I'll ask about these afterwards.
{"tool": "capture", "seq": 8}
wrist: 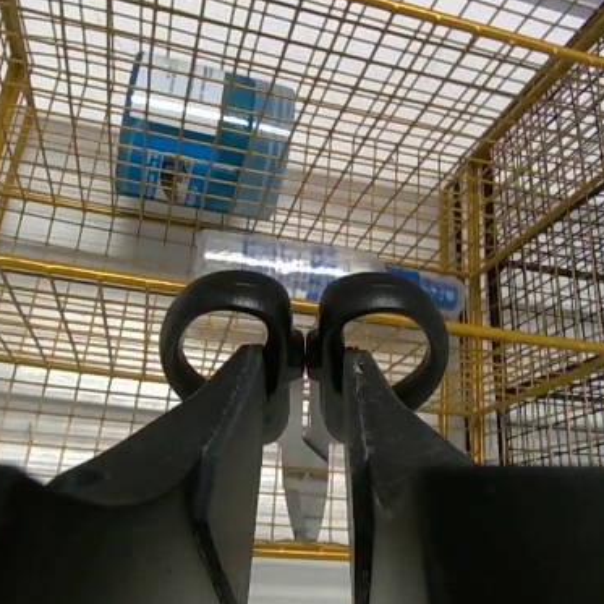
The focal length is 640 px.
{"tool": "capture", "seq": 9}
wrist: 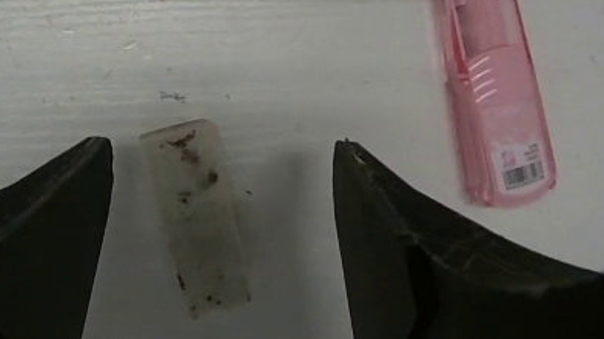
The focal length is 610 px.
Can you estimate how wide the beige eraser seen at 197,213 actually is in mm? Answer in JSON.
{"result_mm": 22}
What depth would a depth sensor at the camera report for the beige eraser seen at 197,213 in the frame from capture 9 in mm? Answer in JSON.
{"result_mm": 173}
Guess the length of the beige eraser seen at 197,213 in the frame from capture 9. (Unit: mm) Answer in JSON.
{"result_mm": 58}
